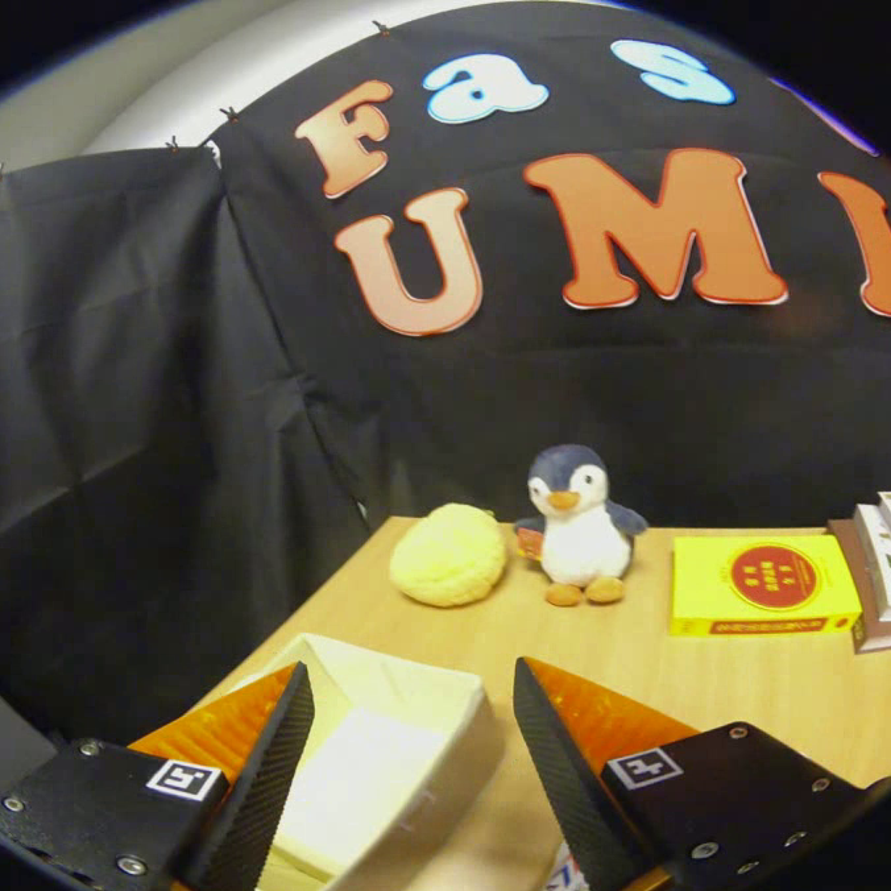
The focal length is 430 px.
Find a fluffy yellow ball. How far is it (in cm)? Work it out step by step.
Location: (448, 555)
Endpoints: (399, 541), (505, 571)
Size in pixels = sqrt((505 - 399)^2 + (571 - 541)^2) = 110 px
Actual size ≈ 15.0 cm
Distance from the camera = focal length * actual size / size in pixels = 430 * 15.0 / 110 = 58.6 cm
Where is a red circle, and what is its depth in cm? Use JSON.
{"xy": [763, 585], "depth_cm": 37.6}
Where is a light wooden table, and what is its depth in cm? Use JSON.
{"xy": [733, 699], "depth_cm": 29.6}
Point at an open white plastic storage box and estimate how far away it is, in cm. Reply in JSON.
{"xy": [390, 765], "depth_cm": 35.8}
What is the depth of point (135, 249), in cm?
73.8
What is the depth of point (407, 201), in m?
0.63
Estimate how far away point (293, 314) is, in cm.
94.8
